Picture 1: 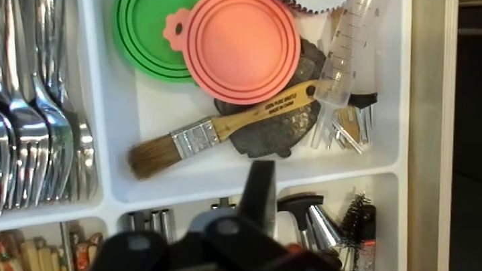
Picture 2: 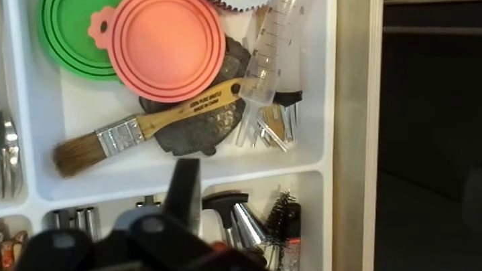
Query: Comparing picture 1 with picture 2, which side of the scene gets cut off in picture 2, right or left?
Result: left
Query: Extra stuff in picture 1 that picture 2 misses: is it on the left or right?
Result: left
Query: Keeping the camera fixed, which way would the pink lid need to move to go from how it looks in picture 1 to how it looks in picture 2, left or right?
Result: left
